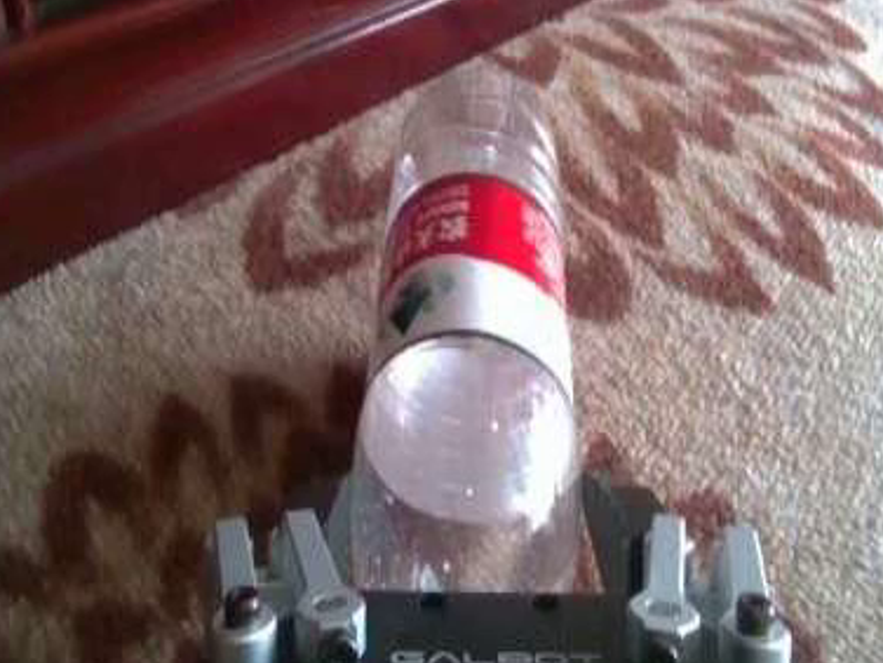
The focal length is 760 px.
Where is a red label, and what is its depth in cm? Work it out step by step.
Location: (461, 215)
Endpoints: (394, 228), (557, 241)
Span in the image = sqrt((557 - 394)**2 + (241 - 228)**2) = 164 px
Actual span ~ 5.2 cm
Distance from the camera = focal length * actual span / span in the image = 760 * 5.2 / 164 = 24.1 cm
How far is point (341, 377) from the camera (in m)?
0.286
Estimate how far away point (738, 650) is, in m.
0.126
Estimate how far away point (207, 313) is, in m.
0.296
